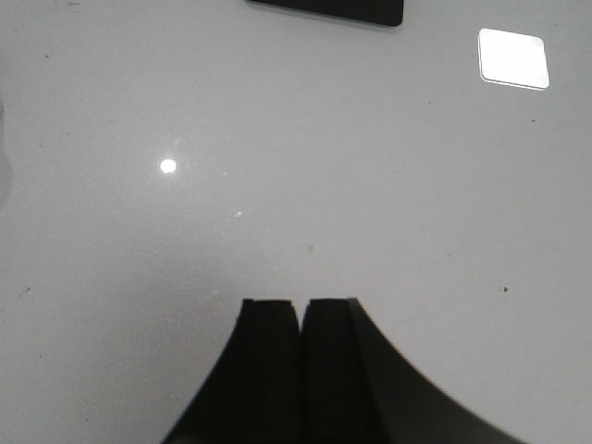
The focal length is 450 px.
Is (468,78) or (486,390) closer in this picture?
(486,390)

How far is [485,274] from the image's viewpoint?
35.2 cm

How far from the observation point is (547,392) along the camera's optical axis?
316mm

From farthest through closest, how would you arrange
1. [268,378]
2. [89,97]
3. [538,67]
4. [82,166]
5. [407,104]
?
[538,67] → [407,104] → [89,97] → [82,166] → [268,378]

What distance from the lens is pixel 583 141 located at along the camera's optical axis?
0.421 m

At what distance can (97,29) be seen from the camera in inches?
16.93

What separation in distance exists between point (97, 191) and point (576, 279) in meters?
0.378

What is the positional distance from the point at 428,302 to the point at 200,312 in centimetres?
16.6

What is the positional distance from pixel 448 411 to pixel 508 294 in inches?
12.12

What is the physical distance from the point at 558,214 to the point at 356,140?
7.01 inches

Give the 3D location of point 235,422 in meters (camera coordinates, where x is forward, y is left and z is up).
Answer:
(0.073, 0.009, -0.034)

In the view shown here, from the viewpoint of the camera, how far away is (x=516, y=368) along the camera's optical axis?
32.2 cm

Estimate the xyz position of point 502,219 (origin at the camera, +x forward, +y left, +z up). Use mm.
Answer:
(375, -172, -7)

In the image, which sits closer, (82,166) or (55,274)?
(55,274)

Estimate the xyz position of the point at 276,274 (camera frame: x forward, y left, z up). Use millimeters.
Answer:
(337, 13, -47)

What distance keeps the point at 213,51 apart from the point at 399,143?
7.63 inches

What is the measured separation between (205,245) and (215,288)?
3.4 cm

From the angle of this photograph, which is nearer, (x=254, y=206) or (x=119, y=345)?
(x=119, y=345)

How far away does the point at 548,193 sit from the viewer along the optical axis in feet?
1.283

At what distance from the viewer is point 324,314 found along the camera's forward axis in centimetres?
10.8

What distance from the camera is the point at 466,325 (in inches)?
13.10

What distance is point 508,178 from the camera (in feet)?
1.296

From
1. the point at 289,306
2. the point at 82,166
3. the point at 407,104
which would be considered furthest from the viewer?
the point at 407,104
